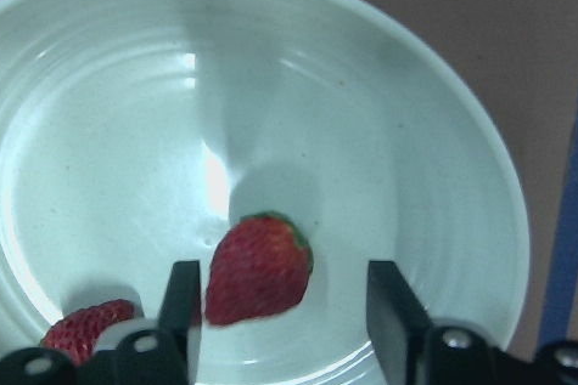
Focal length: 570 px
What's the planar correction from the current tool axis to the plate at (x=139, y=101), in inches? Roughly is fine. Answer in a sentence.
=> The lateral and vertical move bringing the gripper in line with the plate at (x=139, y=101) is 2 in to the left and 2 in up.
